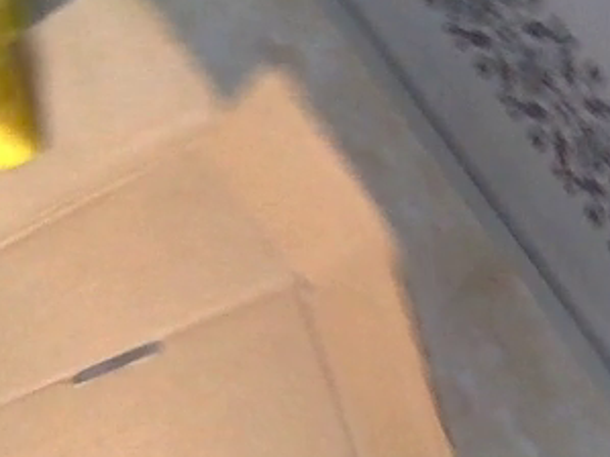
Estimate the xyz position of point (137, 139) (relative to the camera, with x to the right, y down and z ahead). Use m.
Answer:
(-0.051, -0.027, 0.258)

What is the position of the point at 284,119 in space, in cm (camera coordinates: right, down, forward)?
(-0.5, -2.8, 22.0)

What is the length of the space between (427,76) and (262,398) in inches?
14.24

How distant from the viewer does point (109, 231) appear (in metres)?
0.270

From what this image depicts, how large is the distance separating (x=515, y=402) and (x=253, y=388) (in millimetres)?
237

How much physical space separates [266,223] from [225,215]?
0.015m

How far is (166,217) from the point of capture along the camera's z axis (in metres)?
0.261

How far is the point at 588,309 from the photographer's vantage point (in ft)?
1.645

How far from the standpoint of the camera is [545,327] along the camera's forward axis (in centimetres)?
47.8

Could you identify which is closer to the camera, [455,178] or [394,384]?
[394,384]

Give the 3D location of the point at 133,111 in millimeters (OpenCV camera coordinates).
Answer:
(-51, -35, 253)

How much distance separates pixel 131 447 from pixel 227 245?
8.0 centimetres

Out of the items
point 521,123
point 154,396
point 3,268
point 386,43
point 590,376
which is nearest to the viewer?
point 154,396

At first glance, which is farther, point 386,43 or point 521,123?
point 386,43

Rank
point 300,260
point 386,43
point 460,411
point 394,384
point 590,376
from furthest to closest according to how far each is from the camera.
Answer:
point 386,43 > point 590,376 > point 460,411 > point 300,260 > point 394,384

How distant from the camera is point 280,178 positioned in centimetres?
23.1

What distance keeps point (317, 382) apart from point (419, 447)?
0.044 m

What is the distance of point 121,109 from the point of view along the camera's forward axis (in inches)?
9.95

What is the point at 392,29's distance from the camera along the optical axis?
573 mm

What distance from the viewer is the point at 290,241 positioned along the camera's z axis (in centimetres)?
23.9

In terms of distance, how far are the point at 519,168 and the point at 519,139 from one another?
0.74 inches

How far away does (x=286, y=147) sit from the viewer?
224 millimetres

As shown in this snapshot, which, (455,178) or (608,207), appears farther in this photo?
(455,178)
